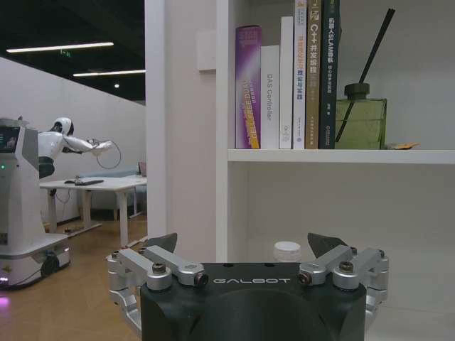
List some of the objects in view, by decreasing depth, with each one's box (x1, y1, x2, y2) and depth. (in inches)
1. white table: [40, 175, 147, 247]; 116.9 in
2. white robot: [0, 118, 112, 290]; 84.3 in
3. green glass diffuser bottle: [335, 83, 387, 149]; 19.0 in
4. white book: [260, 45, 280, 149]; 18.0 in
5. purple box: [235, 26, 262, 149]; 17.9 in
6. white book: [279, 16, 294, 149]; 17.6 in
7. white book: [293, 0, 307, 149]; 17.4 in
8. brown book: [305, 0, 322, 149]; 16.8 in
9. black book: [318, 0, 341, 149]; 16.6 in
10. white bottle: [274, 241, 301, 263]; 15.6 in

